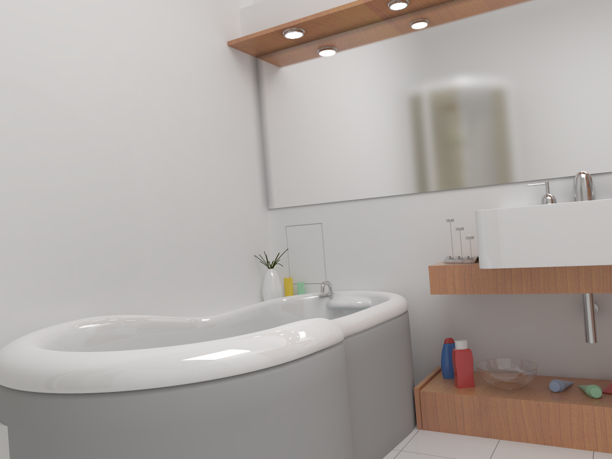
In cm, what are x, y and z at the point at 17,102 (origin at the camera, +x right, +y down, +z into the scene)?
(-99, -43, 181)

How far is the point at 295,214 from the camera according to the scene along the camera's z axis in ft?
9.82

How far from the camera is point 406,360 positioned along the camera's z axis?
228cm

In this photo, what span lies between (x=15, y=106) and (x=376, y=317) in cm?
150

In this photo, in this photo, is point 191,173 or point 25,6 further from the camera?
point 191,173

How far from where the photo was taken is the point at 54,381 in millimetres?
1176

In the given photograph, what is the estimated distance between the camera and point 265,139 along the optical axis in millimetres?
3068

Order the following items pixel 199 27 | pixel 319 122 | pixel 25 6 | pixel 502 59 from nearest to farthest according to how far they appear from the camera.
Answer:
pixel 25 6 < pixel 502 59 < pixel 199 27 < pixel 319 122

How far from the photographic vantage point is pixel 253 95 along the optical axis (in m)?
3.03

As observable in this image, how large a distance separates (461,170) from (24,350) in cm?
196

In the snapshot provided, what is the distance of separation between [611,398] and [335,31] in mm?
2103

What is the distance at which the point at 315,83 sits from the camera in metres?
2.89

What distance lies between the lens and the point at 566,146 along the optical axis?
2.28 meters

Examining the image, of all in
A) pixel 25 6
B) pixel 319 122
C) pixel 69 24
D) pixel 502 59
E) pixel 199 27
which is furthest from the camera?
pixel 319 122

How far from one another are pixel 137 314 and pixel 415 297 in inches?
52.4

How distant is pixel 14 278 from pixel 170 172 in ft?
2.81

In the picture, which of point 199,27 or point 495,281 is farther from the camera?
point 199,27

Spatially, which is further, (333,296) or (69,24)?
(333,296)

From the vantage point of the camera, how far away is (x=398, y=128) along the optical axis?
2.66 meters

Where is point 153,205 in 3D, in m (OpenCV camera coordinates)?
(-0.67, -0.10, 2.31)

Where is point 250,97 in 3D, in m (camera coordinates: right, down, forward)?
(-0.32, -0.75, 3.00)

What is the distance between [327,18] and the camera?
8.50 ft

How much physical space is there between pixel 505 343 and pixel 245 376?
5.34 ft
